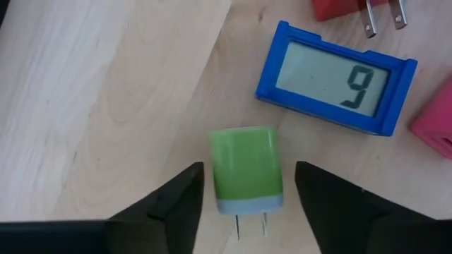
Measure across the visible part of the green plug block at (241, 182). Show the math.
Real span ~ 2.8 cm
Edge pixels: (214, 186), (282, 178)
Span in the image = sqrt((282 - 214)**2 + (186 - 178)**2) = 68 px
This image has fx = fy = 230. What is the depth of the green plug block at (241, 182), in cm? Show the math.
Distance = focal length * real span / span in the image = 230 * 2.8 / 68 = 9.5 cm
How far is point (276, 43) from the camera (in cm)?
9.9
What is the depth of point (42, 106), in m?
0.122
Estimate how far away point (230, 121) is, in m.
0.116
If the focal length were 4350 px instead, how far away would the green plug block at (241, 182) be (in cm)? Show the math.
Distance = focal length * real span / span in the image = 4350 * 2.8 / 68 = 179.1 cm
